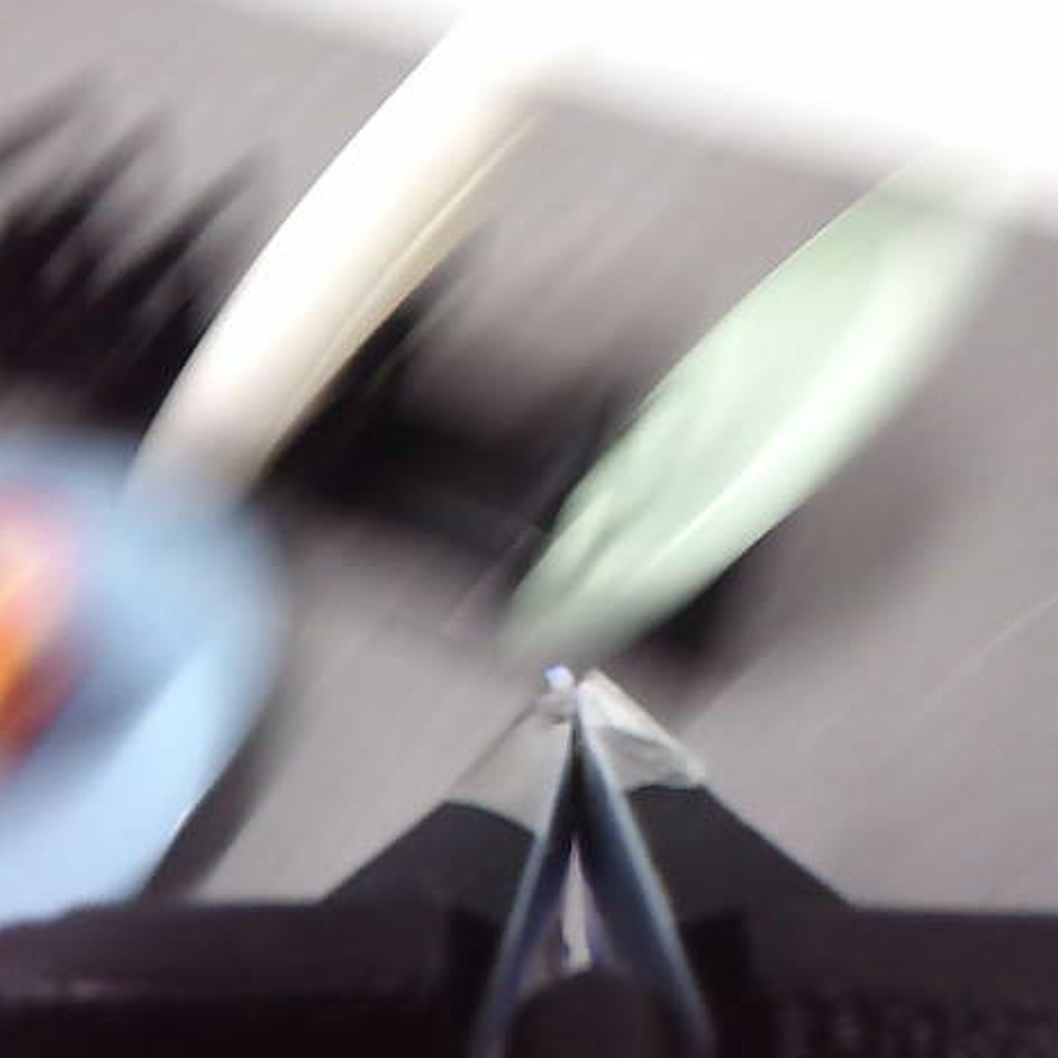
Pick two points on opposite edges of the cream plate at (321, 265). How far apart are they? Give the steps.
Real span ≈ 19.1 cm
Edge pixels: (162, 470), (519, 62)
Apparent span = sqrt((519 - 162)^2 + (470 - 62)^2) = 542 px
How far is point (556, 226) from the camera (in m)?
0.645
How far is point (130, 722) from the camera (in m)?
0.362
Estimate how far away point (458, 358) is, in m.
0.542
